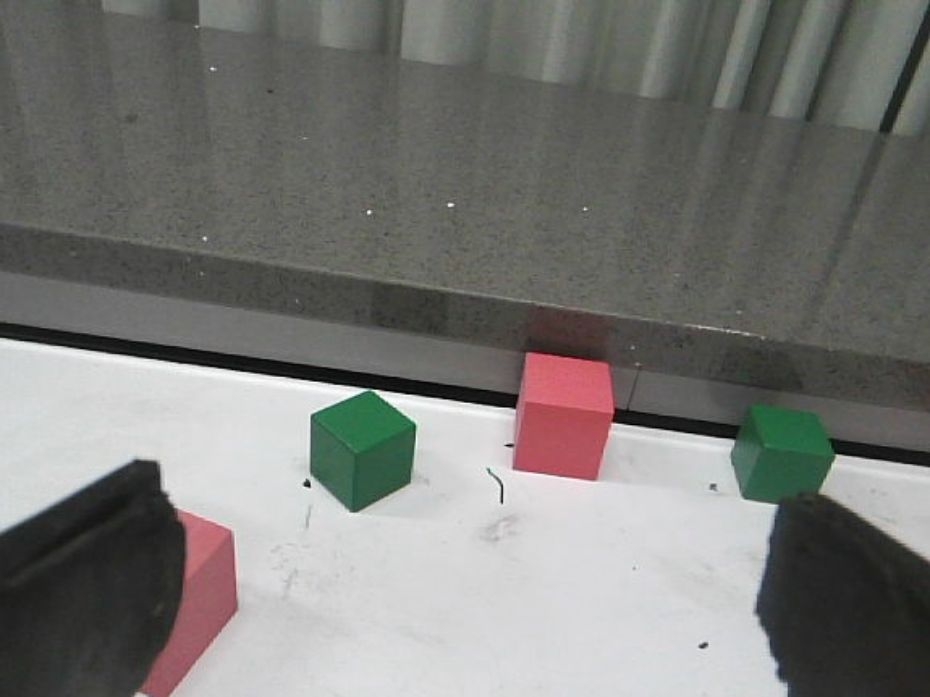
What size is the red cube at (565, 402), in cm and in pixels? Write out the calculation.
Real span ≈ 8.0 cm
Edges: (556, 475), (572, 359)
Span in pixels = sqrt((572 - 556)^2 + (475 - 359)^2) = 117 px
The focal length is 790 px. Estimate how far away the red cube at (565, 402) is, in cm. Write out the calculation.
Distance = focal length * real span / span in pixels = 790 * 8.0 / 117 = 54.0 cm
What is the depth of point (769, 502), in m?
0.548
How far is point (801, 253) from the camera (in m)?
0.690
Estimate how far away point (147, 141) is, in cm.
69.9
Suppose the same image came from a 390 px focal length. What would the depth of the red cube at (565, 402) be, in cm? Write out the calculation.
Distance = focal length * real span / span in pixels = 390 * 8.0 / 117 = 26.7 cm
